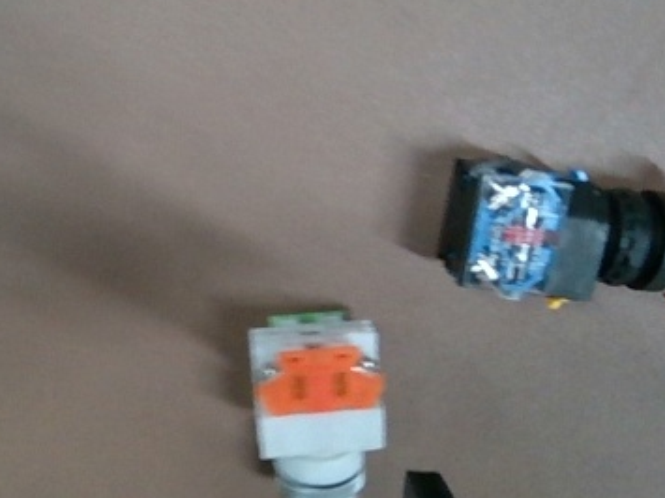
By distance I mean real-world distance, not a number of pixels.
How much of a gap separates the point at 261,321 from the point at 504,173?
0.280 ft

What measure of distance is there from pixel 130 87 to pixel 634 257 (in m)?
0.148

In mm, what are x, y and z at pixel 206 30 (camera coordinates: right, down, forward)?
(-35, -62, 201)

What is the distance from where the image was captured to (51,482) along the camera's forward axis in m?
0.234

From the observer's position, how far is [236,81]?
0.677 feet

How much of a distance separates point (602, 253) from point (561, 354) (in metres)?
0.050

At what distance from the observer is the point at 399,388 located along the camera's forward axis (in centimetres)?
24.2

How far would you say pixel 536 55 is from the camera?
21.6 cm

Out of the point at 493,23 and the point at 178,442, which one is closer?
the point at 493,23

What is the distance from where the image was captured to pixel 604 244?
0.678 feet

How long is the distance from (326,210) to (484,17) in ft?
0.232

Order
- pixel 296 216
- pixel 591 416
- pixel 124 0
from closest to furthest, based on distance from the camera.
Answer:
pixel 124 0 < pixel 296 216 < pixel 591 416

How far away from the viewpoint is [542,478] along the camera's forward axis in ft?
0.849

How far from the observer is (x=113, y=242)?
0.214 m

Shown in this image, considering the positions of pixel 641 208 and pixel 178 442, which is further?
pixel 178 442

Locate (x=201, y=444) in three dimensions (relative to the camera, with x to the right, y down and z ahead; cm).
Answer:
(-4.4, 6.5, 23.8)

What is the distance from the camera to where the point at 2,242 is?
8.24 inches

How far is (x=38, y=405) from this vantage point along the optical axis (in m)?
0.226

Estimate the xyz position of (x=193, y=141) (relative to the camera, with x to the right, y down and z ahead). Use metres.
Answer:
(-0.041, -0.032, 0.209)

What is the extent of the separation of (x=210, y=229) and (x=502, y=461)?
12.7 centimetres

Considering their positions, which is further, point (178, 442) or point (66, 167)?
point (178, 442)

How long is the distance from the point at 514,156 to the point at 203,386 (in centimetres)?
12.0

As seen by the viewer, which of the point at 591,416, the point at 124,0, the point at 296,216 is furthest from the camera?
the point at 591,416
